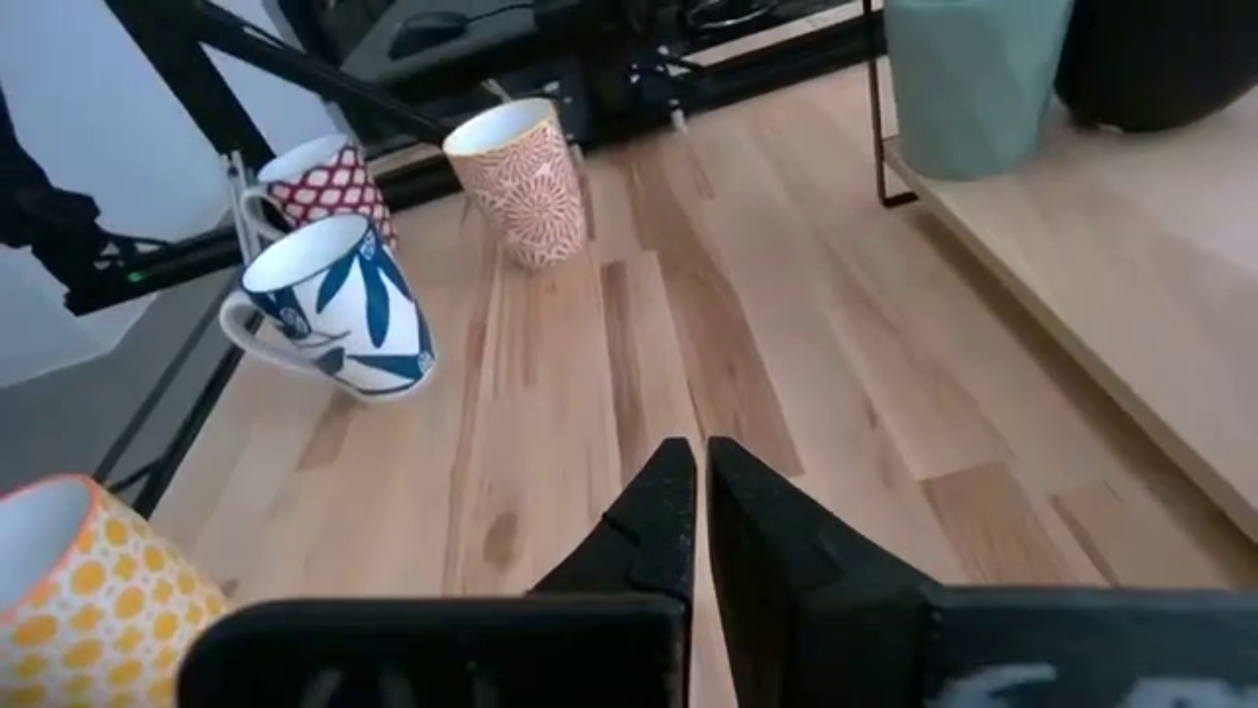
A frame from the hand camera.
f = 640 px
To place the yellow-patterned mug @ (111, 602) at the blue-leaf mug @ (325, 286), the robot would have to move it horizontally to the right in the image.
In image terms, the vertical direction the blue-leaf mug @ (325, 286) must move to reach the yellow-patterned mug @ (111, 602) is down.
the red-checked mug @ (317, 183) is the destination; in depth from the camera, the yellow-patterned mug @ (111, 602) goes farther
the depth move for the yellow-patterned mug @ (111, 602) to reach the white handle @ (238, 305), relative to the camera, is farther
Vertical direction in the photo, the red-checked mug @ (317, 183) to the yellow-patterned mug @ (111, 602): down.
The vertical direction in the picture that takes the yellow-patterned mug @ (111, 602) to the white handle is up.
the yellow-patterned mug @ (111, 602) is the destination; in depth from the camera, the blue-leaf mug @ (325, 286) goes closer
